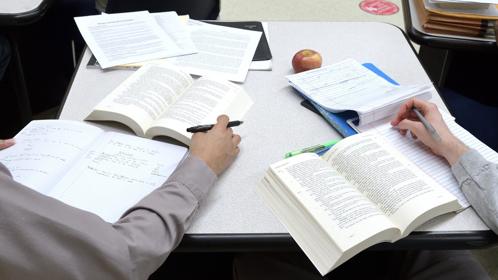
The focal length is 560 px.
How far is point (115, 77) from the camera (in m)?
1.229
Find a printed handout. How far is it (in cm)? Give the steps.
Pixel: (126, 38)
Edges: (80, 31), (180, 48)
Apparent size = √((180 - 80)² + (48 - 31)²) = 101 px
True size ≈ 24.0 cm
Distance = focal length · true size / apparent size = 560 · 24.0 / 101 = 133.1 cm
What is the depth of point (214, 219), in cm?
92.6
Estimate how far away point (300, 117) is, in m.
1.138
